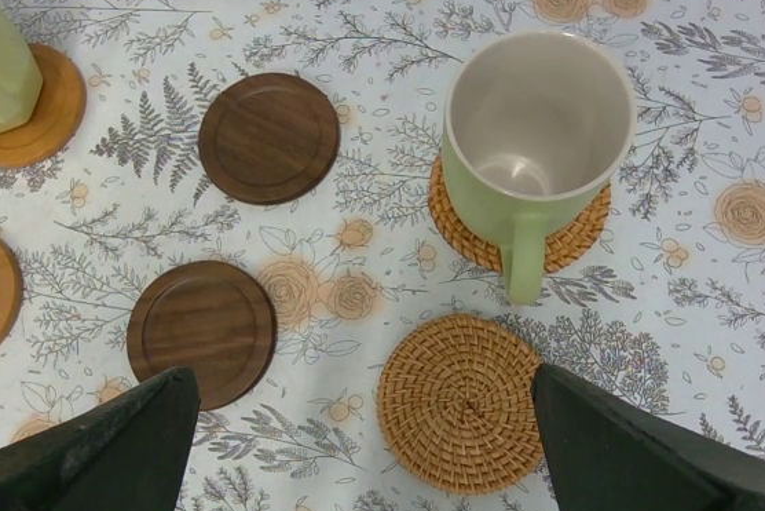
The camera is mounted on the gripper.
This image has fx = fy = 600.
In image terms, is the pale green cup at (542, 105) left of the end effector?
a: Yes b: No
b: No
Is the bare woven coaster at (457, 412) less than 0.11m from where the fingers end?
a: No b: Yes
a: No
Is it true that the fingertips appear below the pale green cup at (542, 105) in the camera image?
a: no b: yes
b: yes
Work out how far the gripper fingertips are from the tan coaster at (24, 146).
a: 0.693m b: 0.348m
b: 0.348m
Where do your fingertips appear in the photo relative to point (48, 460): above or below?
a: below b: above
b: above
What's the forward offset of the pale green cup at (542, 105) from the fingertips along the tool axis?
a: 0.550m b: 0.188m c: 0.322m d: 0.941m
b: 0.188m
